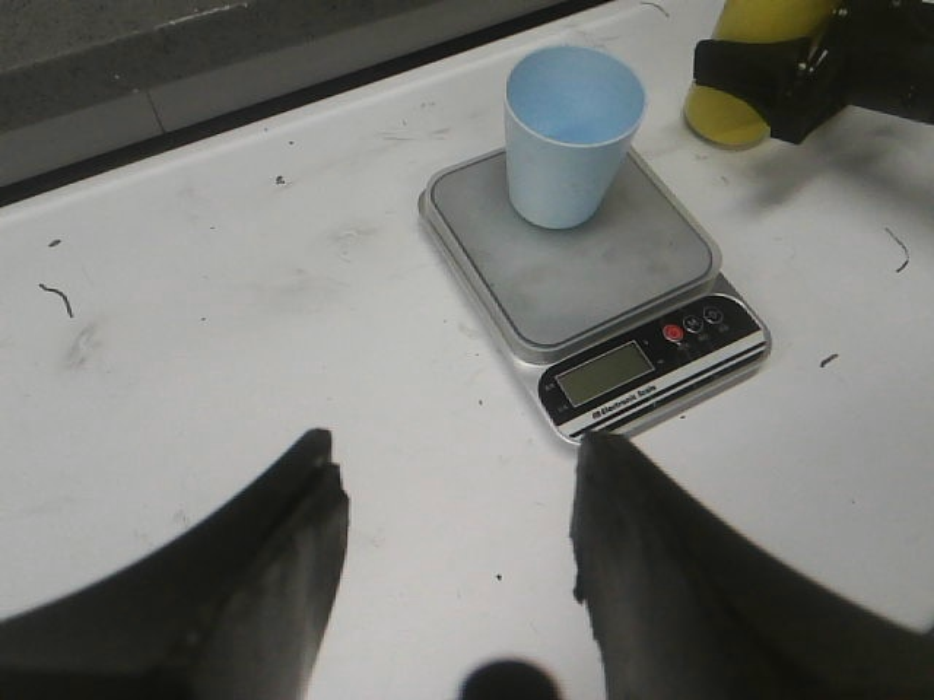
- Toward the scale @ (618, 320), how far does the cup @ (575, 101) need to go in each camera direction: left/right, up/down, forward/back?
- right: 0.9 inches, down: 5.0 inches, back: 0.3 inches
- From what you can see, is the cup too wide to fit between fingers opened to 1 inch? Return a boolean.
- true
